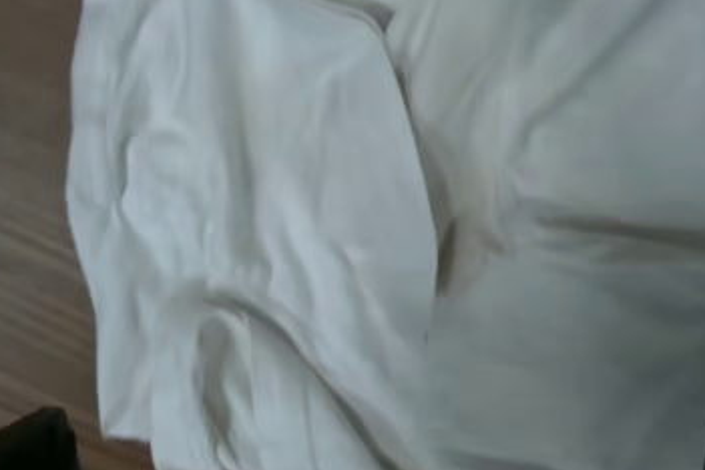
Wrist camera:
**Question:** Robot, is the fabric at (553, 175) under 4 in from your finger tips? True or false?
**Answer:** false

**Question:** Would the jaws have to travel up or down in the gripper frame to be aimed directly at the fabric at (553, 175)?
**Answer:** down

